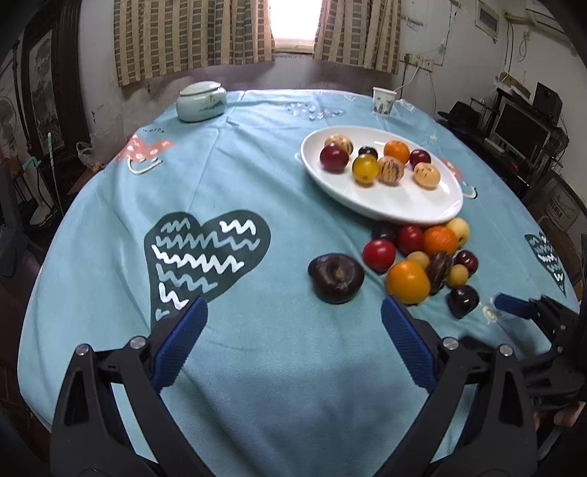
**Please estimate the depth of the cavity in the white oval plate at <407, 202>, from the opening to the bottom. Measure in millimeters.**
29

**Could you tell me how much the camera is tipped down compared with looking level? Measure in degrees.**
49

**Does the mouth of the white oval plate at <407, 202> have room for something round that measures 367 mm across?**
no

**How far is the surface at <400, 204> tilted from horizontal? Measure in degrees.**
0

